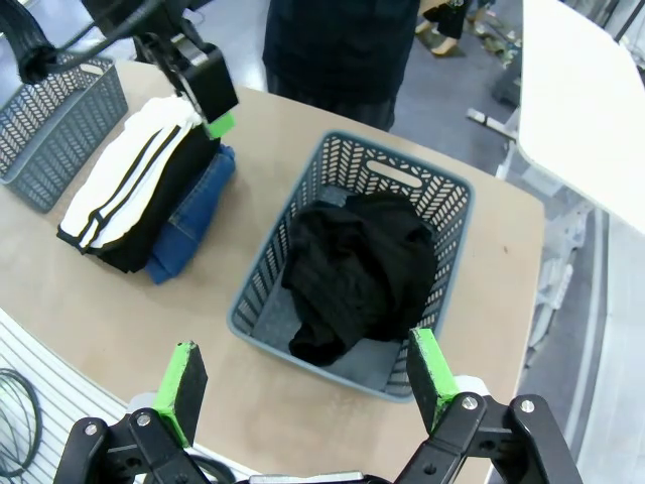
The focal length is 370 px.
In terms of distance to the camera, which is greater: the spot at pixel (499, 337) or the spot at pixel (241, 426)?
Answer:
the spot at pixel (499, 337)
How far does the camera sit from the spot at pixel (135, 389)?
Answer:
roughly 17.6 inches
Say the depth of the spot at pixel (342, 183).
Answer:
roughly 22.7 inches
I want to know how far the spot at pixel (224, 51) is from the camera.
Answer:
roughly 77.0 inches
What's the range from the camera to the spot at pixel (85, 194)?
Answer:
roughly 18.8 inches
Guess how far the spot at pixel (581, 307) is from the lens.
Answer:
roughly 58.6 inches
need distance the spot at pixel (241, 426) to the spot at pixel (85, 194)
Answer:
roughly 16.2 inches
